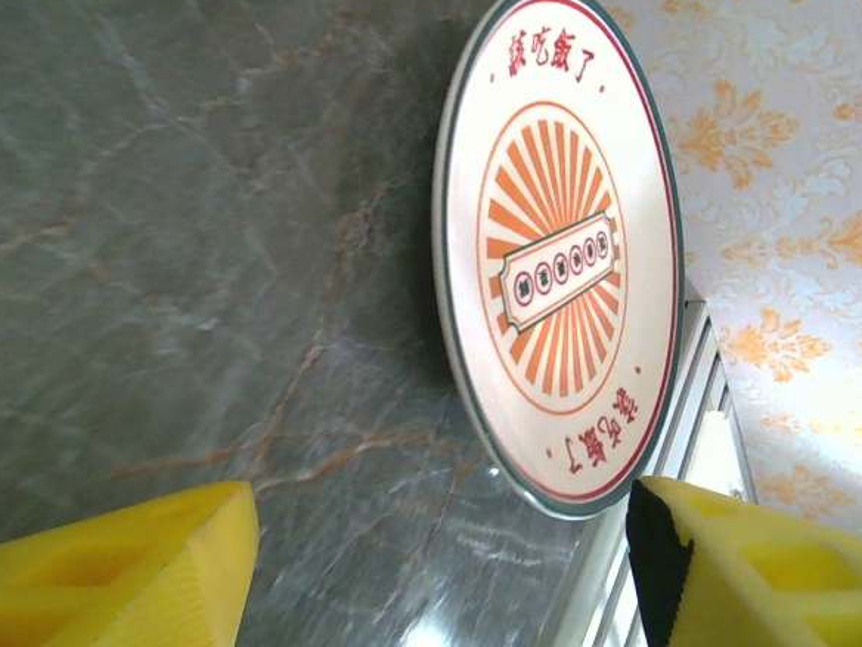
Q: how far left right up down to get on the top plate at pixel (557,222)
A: Right 4.0 cm, then up 0.6 cm
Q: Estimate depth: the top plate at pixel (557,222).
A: 20.4 cm
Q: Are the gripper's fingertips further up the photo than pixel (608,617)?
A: Yes
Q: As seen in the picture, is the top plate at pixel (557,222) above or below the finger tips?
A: Above
